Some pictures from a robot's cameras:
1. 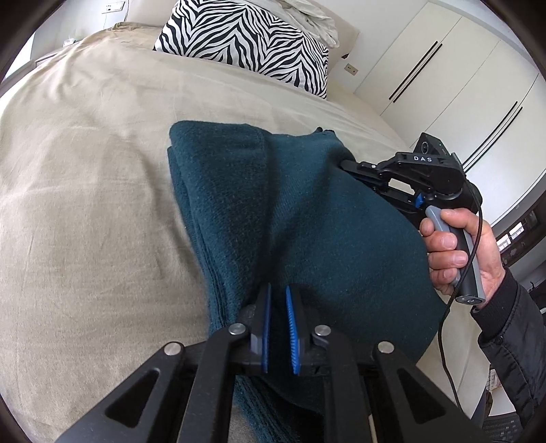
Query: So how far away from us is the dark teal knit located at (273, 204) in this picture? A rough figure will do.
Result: The dark teal knit located at (273, 204) sits about 132 millimeters away.
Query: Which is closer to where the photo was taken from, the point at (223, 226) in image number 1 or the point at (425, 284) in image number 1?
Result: The point at (223, 226) in image number 1 is in front.
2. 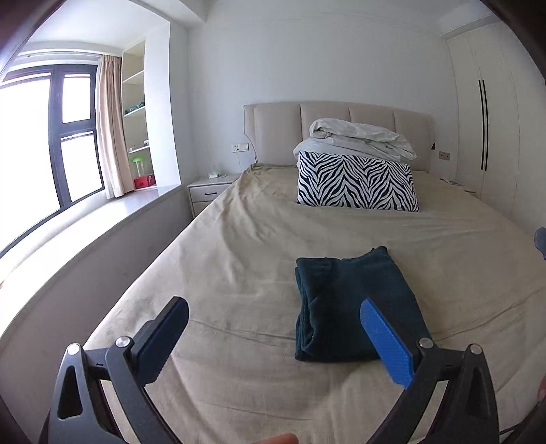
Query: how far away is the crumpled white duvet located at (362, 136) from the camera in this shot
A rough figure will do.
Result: It's roughly 928 millimeters from the lens.
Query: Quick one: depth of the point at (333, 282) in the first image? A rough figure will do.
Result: Looks like 124 millimeters.
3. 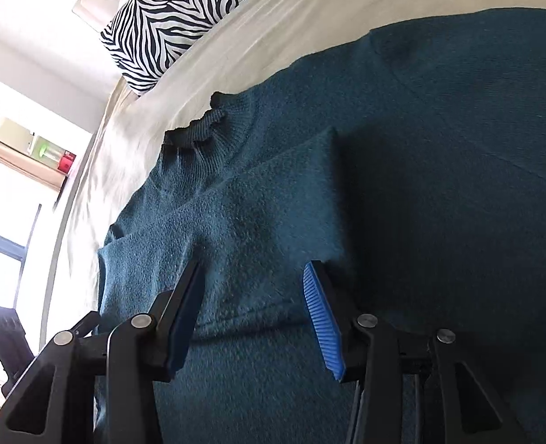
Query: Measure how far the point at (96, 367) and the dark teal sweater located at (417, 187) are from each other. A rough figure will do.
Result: Estimated: 142 millimeters.
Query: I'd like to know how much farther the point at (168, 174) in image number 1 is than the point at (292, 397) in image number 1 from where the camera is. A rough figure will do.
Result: My estimate is 55 millimeters.
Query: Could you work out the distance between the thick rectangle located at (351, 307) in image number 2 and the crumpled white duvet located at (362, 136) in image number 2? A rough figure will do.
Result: Just about 929 millimeters.
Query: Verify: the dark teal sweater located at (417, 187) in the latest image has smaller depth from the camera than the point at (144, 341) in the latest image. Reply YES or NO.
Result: NO
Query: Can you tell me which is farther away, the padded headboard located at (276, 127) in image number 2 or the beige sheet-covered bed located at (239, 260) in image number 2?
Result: The more distant is the padded headboard.
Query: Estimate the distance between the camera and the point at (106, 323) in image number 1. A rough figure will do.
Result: 70 millimeters, roughly.
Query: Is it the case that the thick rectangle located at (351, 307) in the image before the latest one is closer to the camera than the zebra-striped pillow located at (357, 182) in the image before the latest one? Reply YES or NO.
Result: YES
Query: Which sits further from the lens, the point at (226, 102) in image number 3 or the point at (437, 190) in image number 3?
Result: Farther: the point at (226, 102) in image number 3
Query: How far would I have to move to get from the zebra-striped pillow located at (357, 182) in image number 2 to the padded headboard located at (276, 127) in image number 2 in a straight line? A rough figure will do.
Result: ~1167 millimeters
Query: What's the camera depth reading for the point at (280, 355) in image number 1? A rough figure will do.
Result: Roughly 96 millimeters.
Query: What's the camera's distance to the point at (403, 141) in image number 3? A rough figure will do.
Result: Close to 126 millimeters.
